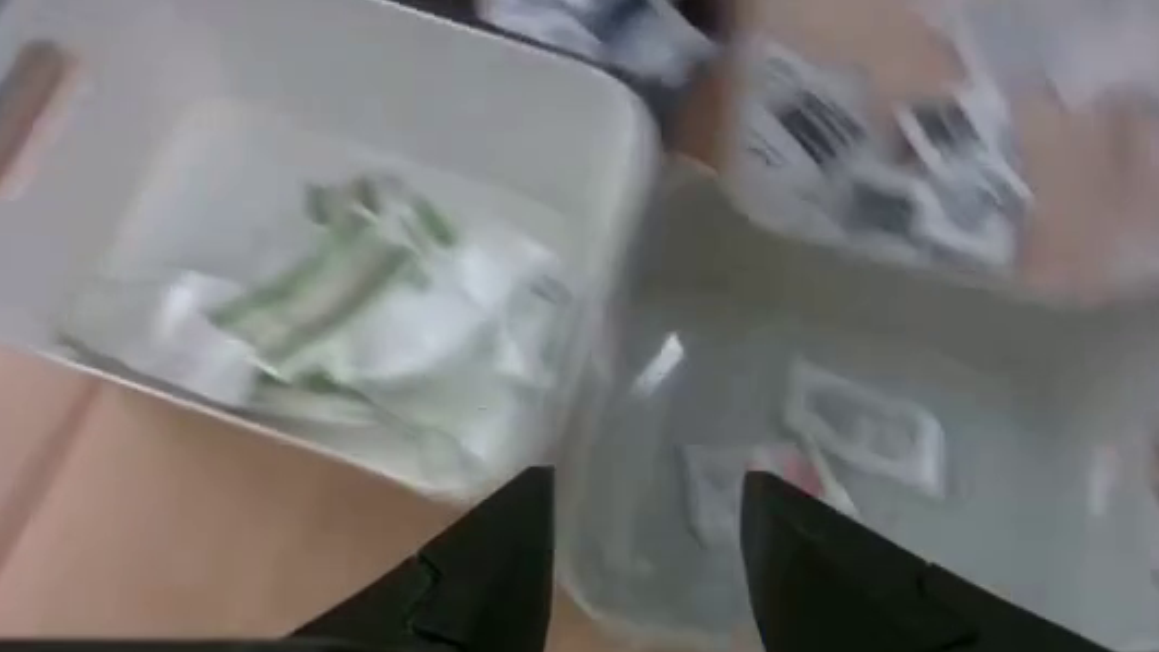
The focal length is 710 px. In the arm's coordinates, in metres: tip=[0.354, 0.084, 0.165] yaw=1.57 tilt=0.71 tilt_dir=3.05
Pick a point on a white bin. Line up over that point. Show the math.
White bin: at (308, 297)
Going straight down, the gripper lands at: (595, 595)
Error right in the picture ≈ -0.105 m
Error up in the picture ≈ 0.101 m
Picture right, in the arm's axes = (cos(yaw), sin(yaw)) = (cos(1.57), sin(1.57)) = (0.001, 1.000)
Picture up, in the arm's axes = (-sin(yaw), cos(yaw)) = (-1.000, 0.001)
Move = error right × picture right + error up × picture up = -0.105 × (0.001, 1.000) + 0.101 × (-1.000, 0.001) = (-0.101, -0.105) m
New position = tip + move = (0.354, 0.084) + (-0.101, -0.105) = (0.253, -0.021) m
Length of the move = √((-0.101)² + (-0.105)²) = 0.146 m
Already lined up (within 0.02 m)? 0.146 ≥ 0.02, so no
